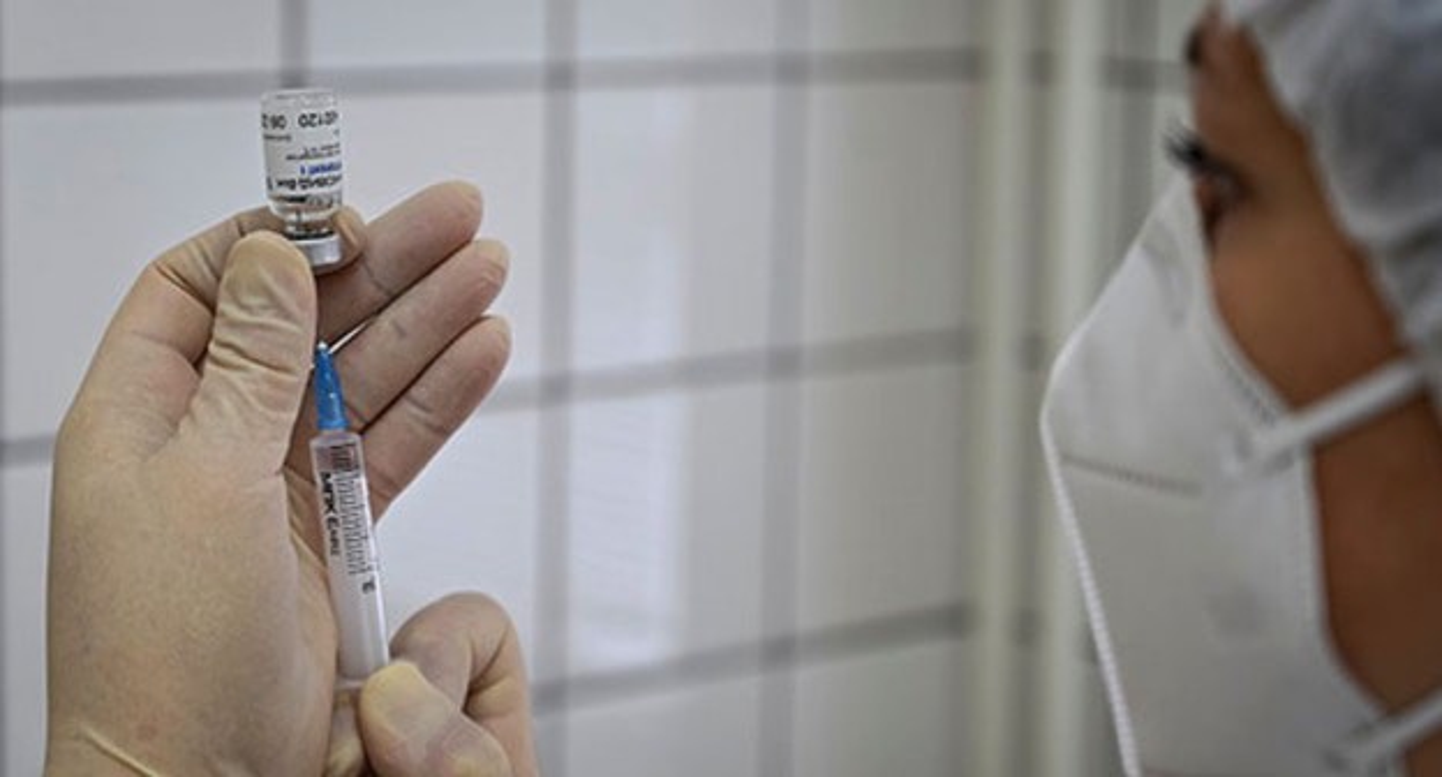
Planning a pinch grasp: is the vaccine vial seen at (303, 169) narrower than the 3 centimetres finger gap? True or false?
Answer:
true
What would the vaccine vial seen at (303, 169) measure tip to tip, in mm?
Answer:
About 32 millimetres.
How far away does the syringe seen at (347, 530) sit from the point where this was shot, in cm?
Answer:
It's roughly 58.4 centimetres from the lens.
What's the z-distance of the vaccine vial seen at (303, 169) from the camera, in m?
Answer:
It's 0.568 metres away.
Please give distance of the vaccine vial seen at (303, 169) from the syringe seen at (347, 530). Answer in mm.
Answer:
65 millimetres
